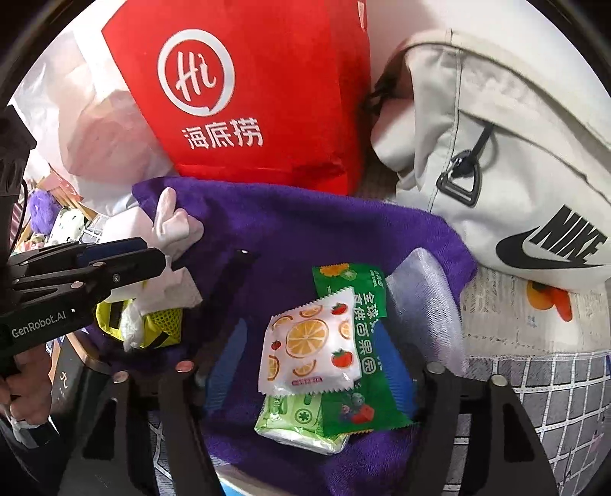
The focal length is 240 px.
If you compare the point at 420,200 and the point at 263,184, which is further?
the point at 263,184

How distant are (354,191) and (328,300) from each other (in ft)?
0.390

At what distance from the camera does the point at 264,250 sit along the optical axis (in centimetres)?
20.9

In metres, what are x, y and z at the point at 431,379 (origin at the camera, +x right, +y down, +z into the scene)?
(0.041, 0.041, 0.065)

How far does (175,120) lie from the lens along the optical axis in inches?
6.86

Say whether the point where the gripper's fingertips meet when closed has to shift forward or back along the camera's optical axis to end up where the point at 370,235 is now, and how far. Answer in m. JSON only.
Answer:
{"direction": "forward", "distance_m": 0.056}

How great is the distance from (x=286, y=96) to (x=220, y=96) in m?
0.056

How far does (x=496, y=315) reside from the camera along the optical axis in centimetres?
15.0

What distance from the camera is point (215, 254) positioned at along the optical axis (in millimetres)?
216

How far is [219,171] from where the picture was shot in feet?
0.735

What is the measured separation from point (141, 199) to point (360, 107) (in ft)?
0.897

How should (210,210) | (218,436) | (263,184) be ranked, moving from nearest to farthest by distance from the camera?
(218,436) < (263,184) < (210,210)

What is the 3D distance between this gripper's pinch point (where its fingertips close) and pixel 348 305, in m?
0.028

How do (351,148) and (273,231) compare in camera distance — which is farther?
(273,231)

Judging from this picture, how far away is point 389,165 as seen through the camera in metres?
0.177

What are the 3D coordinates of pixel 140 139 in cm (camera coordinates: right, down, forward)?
(-22.4, -15.8, 22.0)

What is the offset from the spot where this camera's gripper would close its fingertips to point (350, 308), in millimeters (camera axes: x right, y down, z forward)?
(23, -7, 12)

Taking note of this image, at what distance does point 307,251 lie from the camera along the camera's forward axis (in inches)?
7.89

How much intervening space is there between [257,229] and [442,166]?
0.171m

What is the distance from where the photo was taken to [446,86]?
0.102 meters

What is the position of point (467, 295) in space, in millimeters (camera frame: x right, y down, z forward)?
(134, 30, 166)

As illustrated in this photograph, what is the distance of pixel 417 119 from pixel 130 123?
334 millimetres

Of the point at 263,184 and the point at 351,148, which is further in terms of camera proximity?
the point at 263,184

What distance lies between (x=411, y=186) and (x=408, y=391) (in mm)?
172

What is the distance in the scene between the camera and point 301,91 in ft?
0.421

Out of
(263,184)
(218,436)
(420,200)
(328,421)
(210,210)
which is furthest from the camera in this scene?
(210,210)

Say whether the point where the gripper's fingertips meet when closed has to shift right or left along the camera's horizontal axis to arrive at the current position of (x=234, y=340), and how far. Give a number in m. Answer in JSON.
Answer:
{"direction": "left", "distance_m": 0.033}
